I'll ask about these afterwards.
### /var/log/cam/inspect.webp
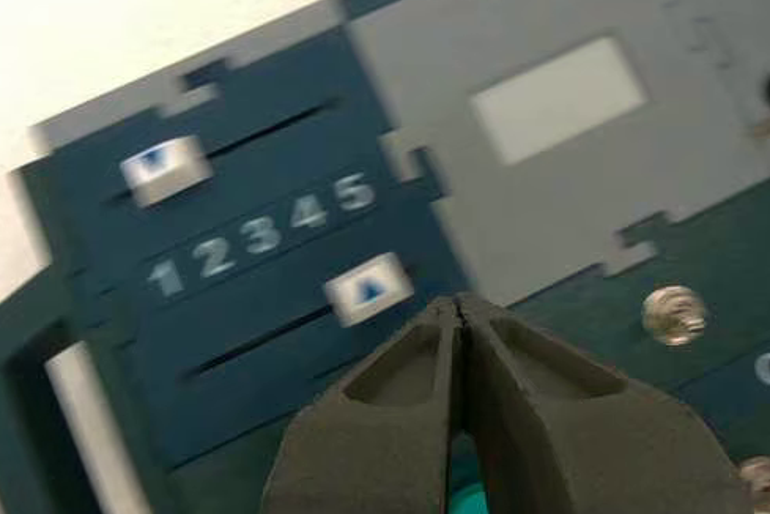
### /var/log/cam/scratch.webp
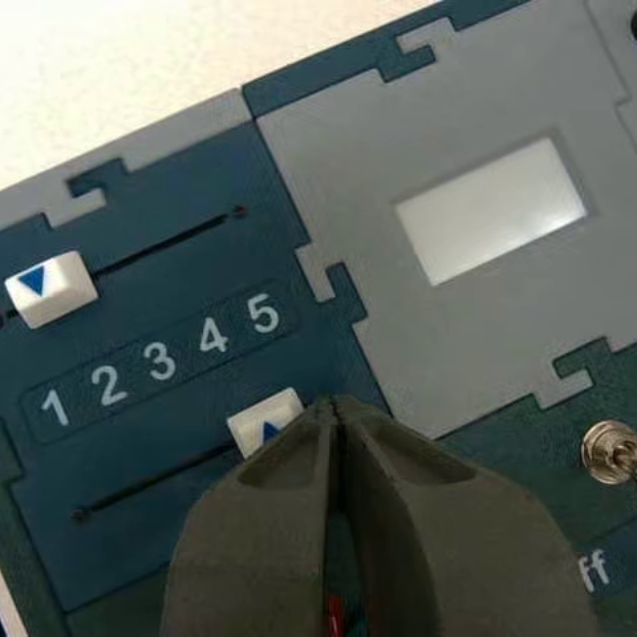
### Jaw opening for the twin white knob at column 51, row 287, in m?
about 0.019 m

